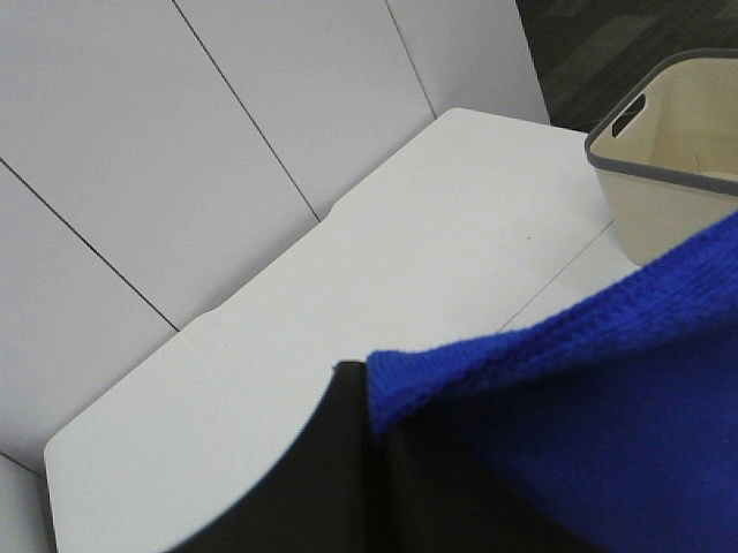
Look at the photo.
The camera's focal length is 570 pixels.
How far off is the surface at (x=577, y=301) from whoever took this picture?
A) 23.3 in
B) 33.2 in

B

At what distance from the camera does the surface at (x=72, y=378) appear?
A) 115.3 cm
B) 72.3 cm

A

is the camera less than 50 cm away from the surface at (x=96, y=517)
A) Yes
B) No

B

